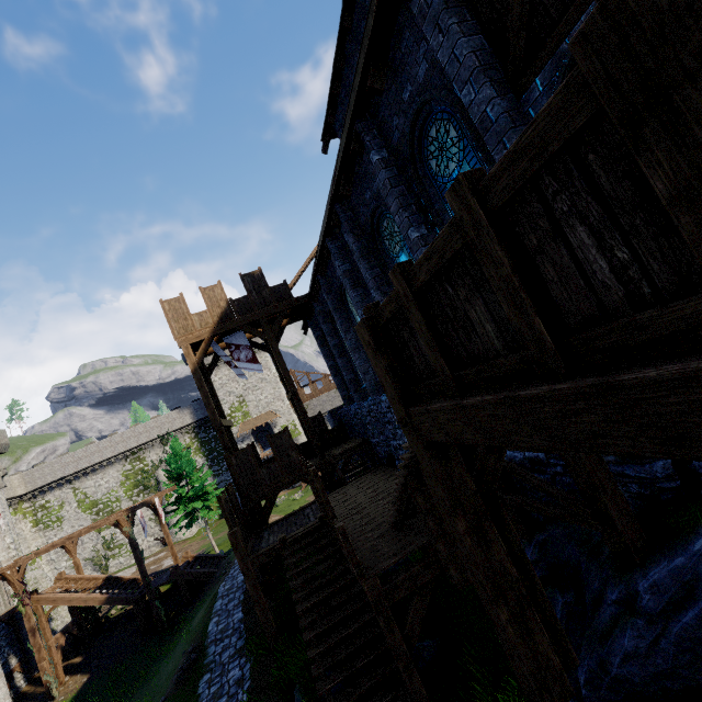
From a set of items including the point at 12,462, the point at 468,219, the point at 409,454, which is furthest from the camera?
the point at 12,462

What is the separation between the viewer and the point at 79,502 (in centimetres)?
4528

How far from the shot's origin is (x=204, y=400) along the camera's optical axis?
16297 millimetres

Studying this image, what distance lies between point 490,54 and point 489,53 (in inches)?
0.8

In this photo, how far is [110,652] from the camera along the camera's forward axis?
2216 centimetres

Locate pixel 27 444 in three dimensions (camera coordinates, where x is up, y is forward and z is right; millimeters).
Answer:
(-21191, 79312, -72992)

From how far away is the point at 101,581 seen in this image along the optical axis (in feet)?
81.5

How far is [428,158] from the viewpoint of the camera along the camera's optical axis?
6852mm

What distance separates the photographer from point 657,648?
3734mm

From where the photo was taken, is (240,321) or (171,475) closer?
(240,321)

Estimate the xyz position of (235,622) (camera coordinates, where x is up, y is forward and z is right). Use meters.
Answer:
(-10.59, 13.69, -4.51)

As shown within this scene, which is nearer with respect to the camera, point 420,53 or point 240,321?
point 420,53

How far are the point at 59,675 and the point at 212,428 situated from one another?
3062cm

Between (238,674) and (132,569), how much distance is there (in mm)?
39152

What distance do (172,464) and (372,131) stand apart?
3068 centimetres

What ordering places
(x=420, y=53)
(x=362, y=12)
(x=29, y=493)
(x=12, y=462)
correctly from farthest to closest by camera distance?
(x=12, y=462), (x=29, y=493), (x=362, y=12), (x=420, y=53)

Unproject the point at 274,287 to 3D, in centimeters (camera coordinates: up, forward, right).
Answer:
(327, 1817, -395)

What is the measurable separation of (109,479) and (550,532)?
55756mm

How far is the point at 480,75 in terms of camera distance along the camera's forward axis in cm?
461

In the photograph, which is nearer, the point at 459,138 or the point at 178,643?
the point at 459,138

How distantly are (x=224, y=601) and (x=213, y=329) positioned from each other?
40.1ft

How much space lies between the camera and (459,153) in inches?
240

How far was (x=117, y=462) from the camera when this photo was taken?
47.1 metres
